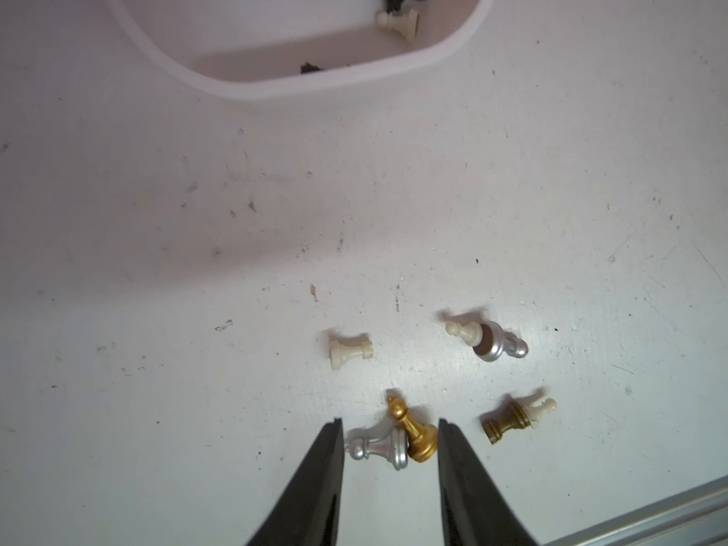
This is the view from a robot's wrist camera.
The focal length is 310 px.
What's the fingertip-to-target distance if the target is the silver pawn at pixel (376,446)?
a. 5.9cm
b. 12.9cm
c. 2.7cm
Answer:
b.
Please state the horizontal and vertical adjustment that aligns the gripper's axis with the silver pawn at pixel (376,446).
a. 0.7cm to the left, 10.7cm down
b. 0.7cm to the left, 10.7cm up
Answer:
a.
